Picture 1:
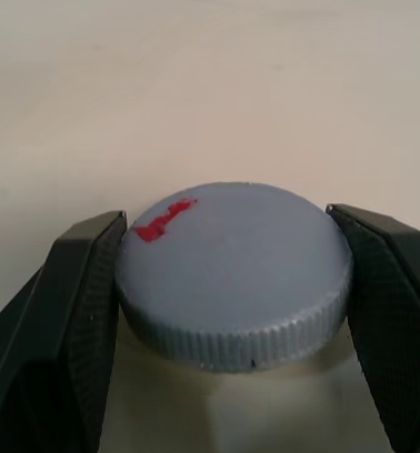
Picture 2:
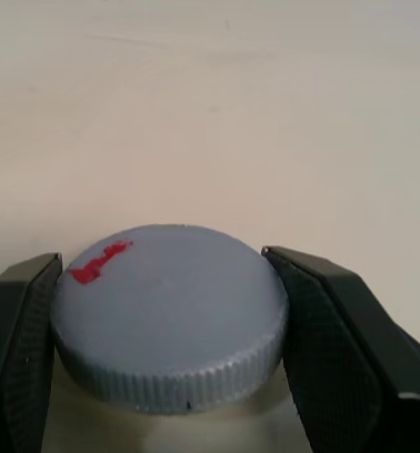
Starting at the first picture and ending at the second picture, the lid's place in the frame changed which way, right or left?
left
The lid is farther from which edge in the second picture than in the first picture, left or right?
right
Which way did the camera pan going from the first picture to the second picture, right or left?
right
